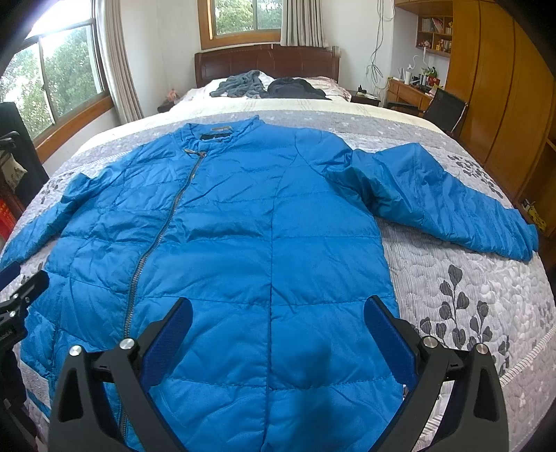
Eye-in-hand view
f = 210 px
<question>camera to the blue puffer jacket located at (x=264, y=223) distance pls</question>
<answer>around 8.7 inches</answer>
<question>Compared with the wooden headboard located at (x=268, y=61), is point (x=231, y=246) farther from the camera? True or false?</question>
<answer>false</answer>
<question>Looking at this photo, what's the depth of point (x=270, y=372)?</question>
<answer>around 5.2 inches</answer>
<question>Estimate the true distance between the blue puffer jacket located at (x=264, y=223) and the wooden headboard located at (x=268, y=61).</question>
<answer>around 105.6 inches</answer>
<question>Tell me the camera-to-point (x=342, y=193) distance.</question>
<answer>around 9.8 inches</answer>
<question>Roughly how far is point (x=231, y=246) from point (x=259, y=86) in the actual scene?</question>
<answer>around 86.7 inches</answer>
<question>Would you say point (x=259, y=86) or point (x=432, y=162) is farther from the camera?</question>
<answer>point (x=259, y=86)</answer>
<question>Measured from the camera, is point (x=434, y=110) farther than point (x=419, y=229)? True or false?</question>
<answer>true</answer>
